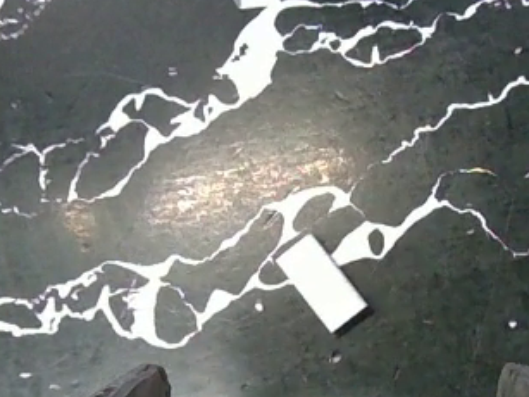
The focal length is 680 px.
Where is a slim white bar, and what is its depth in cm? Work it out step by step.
Position in the image: (307, 266)
Opposite edges: (291, 245), (350, 320)
Size in the image = sqrt((350 - 291)**2 + (320 - 245)**2) = 95 px
Actual size ~ 2.7 cm
Depth = focal length * actual size / size in the image = 680 * 2.7 / 95 = 19.3 cm
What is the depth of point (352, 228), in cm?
19.0
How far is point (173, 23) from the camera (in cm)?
19.6
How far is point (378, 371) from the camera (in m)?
0.189
